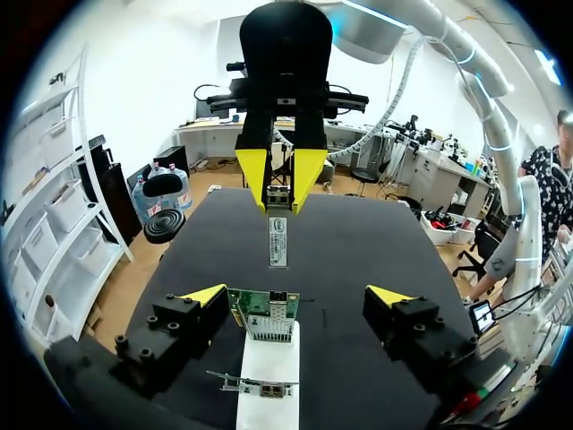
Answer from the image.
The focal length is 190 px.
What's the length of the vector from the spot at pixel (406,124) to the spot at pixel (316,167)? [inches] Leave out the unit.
97.8
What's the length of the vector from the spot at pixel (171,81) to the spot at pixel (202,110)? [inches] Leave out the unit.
33.3
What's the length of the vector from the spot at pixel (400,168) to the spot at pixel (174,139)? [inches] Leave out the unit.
130.8
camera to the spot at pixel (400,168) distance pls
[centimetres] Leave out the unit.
236.7
